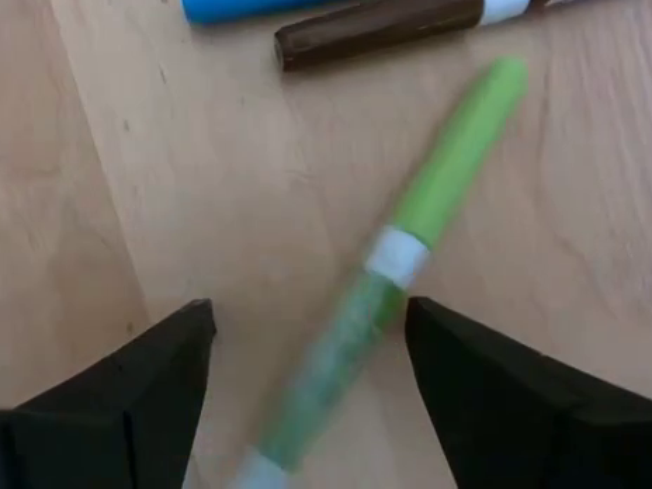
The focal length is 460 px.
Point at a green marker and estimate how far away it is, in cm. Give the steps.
Position in the image: (368, 307)
Endpoints: (364, 265), (406, 291)
Size in the image = sqrt((406 - 364)**2 + (291 - 265)**2) = 49 px
True size ~ 1.0 cm
Distance = focal length * true size / size in the image = 460 * 1.0 / 49 = 9.4 cm
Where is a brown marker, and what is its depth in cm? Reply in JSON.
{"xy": [419, 10], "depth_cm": 9.3}
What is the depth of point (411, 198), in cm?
9.9
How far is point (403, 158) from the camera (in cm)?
10.2
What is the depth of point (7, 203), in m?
0.099
